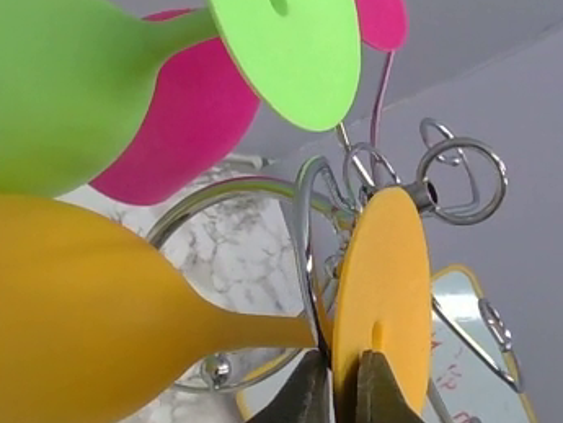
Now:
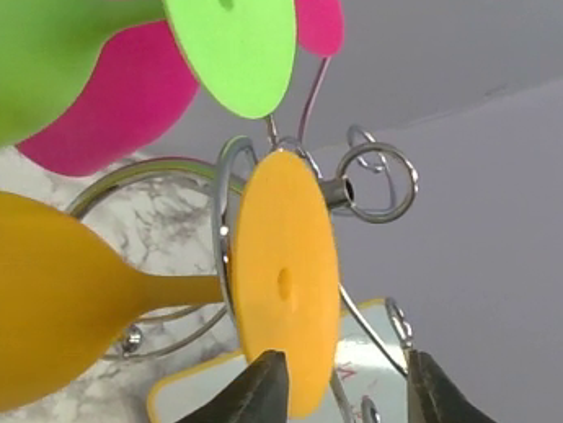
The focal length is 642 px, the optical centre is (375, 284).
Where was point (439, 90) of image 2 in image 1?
[494, 36]
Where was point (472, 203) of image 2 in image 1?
[540, 151]
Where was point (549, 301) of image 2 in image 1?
out of view
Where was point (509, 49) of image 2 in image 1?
out of view
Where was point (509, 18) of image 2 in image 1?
out of view
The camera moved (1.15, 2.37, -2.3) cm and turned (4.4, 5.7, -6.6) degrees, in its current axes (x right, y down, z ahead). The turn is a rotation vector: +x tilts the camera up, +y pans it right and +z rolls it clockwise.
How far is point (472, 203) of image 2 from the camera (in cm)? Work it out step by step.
Match in image 1: (540, 151)
Lens distortion: small
Corrected for the turn = (540, 151) rotated by (-4.4, -5.7, 6.6) degrees = (483, 219)
Shift in y = 219 - 203 = 16 px
Pixels from centre = 219 - 284 = -65 px
Depth = (focal length * move down - pixels from centre * move ahead) / shift = (642 * 2.37 - (-65) * (-2.3)) / 16 = (1521.54 - 149.5) / 16 = 1372.04 / 16 = 85.8 cm
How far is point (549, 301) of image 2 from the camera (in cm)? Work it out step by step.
Match in image 1: out of view, so can't triangulate
Depth ≈ 81.0 cm
